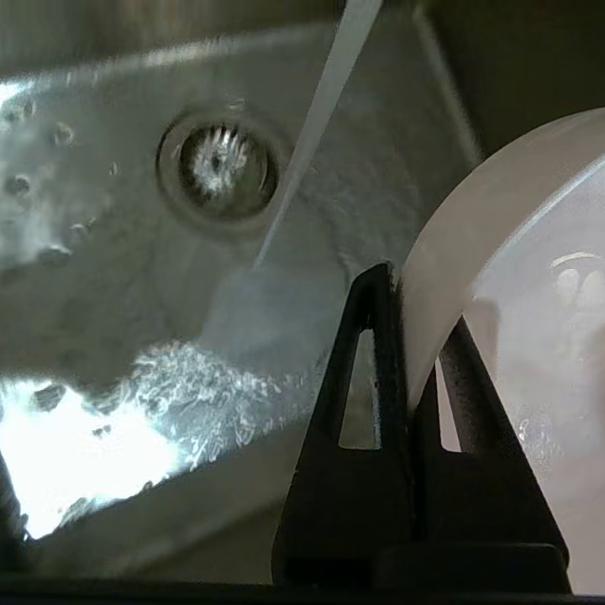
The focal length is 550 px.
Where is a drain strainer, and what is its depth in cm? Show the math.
Location: (220, 149)
Endpoints: (159, 147), (275, 184)
Span in pixels = √((275 - 159)² + (184 - 147)²) = 122 px
Physical span ≈ 10.1 cm
Depth = focal length · physical span / span in pixels = 550 · 10.1 / 122 = 45.5 cm
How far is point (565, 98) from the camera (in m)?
0.433
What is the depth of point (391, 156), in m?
0.510
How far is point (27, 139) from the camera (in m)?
0.422
